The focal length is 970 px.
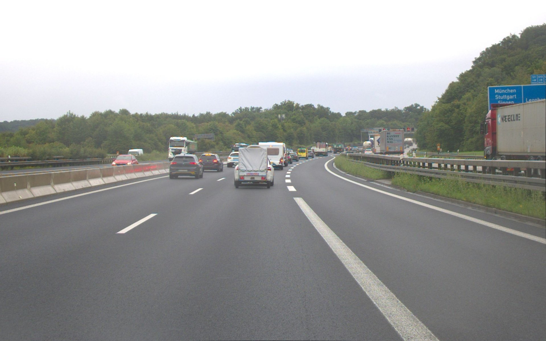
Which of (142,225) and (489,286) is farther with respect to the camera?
(142,225)

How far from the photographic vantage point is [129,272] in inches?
498

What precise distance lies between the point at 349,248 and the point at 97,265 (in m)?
4.52

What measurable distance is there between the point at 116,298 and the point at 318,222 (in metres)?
11.6

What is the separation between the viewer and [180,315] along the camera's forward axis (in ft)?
30.3

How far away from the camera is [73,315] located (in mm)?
9205

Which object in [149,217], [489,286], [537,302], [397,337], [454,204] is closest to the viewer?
[397,337]

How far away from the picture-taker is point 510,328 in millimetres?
8664

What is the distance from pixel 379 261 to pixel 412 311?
4288mm

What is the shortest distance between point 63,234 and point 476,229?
26.8 feet

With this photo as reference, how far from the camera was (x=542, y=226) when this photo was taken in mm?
20419

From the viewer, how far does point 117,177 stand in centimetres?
4718

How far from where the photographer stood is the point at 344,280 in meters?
11.5

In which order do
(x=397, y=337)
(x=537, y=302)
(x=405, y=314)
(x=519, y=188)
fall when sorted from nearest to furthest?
(x=397, y=337) → (x=405, y=314) → (x=537, y=302) → (x=519, y=188)

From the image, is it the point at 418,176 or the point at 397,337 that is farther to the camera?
the point at 418,176

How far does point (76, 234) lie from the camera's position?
18.4 m

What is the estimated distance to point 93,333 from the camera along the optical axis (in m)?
8.32

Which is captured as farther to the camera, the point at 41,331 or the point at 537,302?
the point at 537,302

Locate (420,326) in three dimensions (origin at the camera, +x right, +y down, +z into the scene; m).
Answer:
(1.32, 1.40, 8.60)

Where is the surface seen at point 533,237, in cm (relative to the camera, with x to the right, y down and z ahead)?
(484, 129, 1800)

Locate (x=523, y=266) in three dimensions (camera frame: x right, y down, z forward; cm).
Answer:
(344, 135, 1327)

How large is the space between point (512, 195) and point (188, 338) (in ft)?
63.1

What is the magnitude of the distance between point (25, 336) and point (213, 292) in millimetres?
2835
